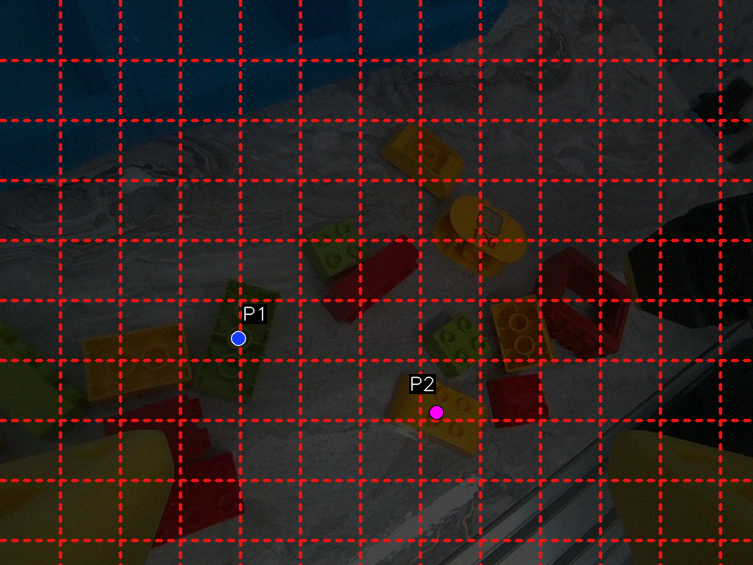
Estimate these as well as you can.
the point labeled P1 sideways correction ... 85 millimetres left
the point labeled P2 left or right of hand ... right
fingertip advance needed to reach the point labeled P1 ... 154 millimetres
